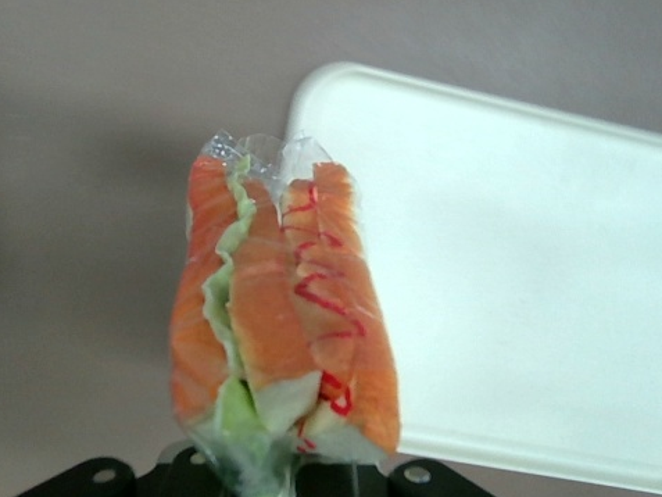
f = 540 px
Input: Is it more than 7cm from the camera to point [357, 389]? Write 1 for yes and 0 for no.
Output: 1
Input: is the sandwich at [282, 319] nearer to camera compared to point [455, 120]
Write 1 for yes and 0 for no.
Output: 1
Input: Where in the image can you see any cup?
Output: I can't tell, because I don't see any cup.
